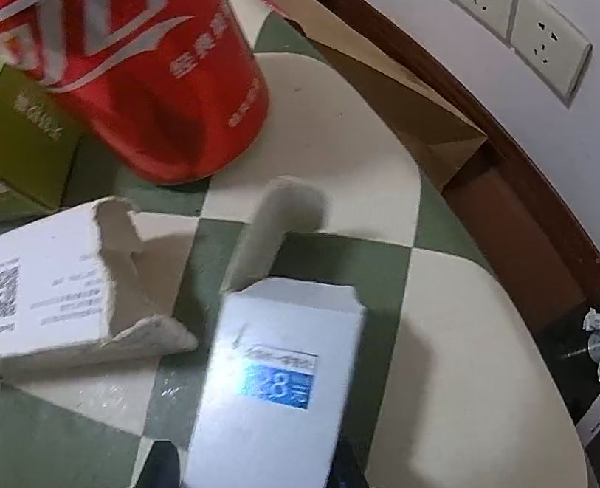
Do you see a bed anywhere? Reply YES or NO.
NO
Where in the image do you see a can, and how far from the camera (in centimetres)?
(122, 36), 10.0 centimeters
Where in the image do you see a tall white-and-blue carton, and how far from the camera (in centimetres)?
(262, 464), 9.2 centimeters
